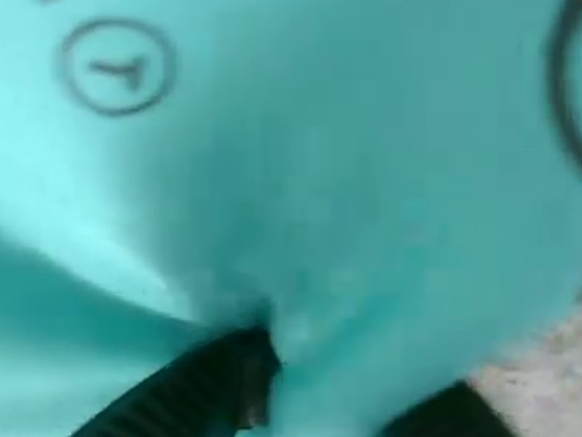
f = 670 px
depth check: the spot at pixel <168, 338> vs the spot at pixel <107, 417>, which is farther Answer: The spot at pixel <168, 338>
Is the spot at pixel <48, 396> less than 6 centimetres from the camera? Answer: No
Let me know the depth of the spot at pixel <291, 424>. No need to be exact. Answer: Around 12 centimetres
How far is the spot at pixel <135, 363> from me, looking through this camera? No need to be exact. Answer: Around 13 centimetres
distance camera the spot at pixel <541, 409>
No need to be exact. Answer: Around 13 centimetres
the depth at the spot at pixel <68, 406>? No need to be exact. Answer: Around 14 centimetres
